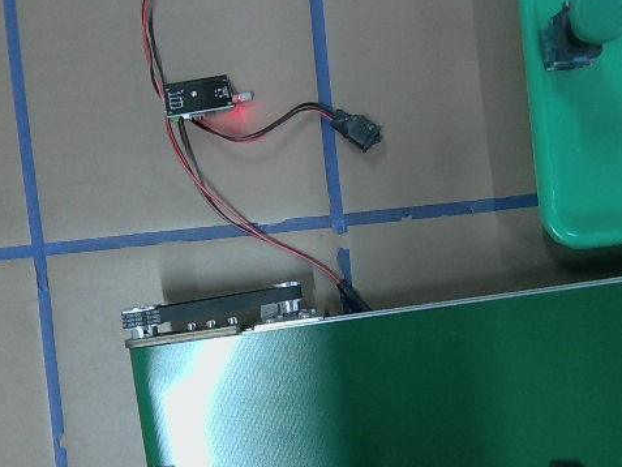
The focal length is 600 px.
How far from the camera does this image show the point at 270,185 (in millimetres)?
475

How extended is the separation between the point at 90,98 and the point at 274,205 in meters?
0.169

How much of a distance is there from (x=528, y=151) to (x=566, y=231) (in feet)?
0.226

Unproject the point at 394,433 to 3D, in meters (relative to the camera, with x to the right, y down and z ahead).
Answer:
(0.055, 0.132, 0.393)

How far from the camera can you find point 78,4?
19.00 inches

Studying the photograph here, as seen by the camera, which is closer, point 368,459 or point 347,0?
point 368,459

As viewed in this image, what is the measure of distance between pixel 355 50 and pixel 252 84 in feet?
0.276

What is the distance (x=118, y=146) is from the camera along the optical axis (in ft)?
1.578

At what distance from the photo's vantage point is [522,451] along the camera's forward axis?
392 mm

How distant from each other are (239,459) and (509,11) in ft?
1.262

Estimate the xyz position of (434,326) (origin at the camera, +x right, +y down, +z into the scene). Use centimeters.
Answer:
(8.1, 6.1, 39.3)

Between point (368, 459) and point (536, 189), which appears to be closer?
point (368, 459)

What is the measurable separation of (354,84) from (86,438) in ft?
1.162

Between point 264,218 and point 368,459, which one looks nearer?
point 368,459

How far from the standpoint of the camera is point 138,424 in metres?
0.479

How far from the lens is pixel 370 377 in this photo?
394 mm

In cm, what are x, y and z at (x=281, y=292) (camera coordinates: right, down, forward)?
(-2.1, 4.2, 42.9)

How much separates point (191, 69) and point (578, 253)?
333 mm

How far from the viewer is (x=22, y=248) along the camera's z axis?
0.484 meters

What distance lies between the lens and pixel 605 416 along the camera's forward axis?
39.2cm

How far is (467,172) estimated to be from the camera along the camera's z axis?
46.8 centimetres
